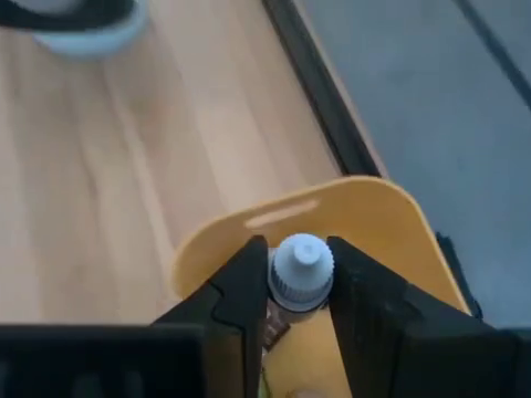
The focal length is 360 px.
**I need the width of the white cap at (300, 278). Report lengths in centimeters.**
1.5

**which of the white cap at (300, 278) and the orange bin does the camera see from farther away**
orange bin

